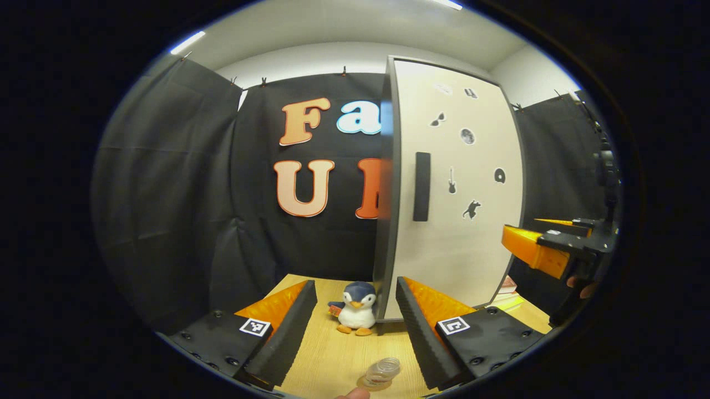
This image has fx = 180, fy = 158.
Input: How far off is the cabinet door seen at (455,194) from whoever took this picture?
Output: 13.0 inches
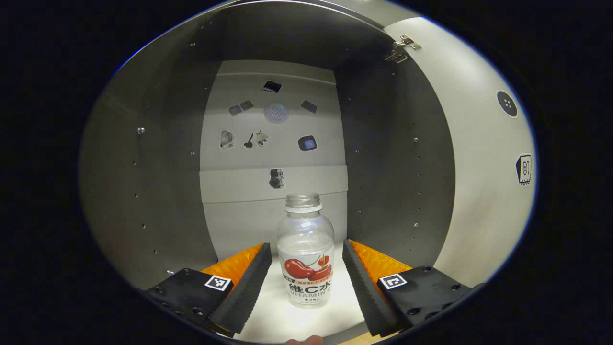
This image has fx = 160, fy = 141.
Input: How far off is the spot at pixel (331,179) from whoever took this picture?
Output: 14.6 inches
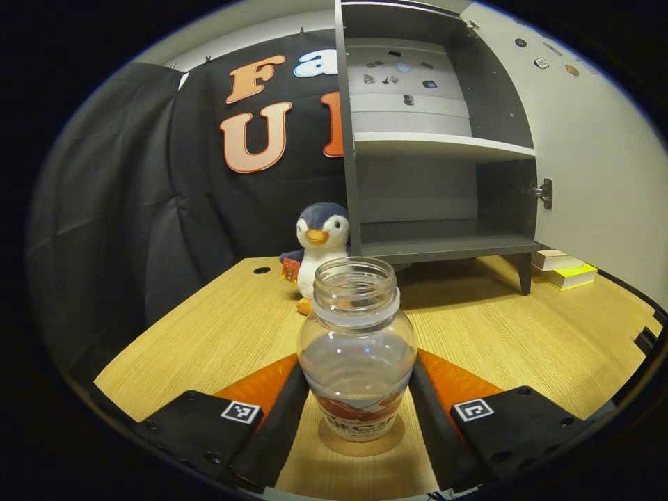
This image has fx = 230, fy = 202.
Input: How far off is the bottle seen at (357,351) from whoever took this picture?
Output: 3.9 inches
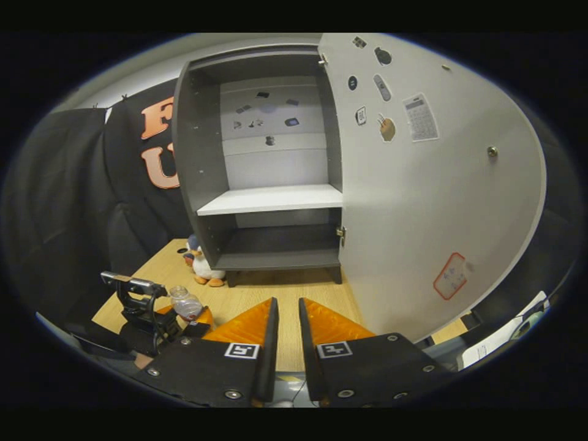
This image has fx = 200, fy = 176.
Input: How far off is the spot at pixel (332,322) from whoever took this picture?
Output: 3.9 inches
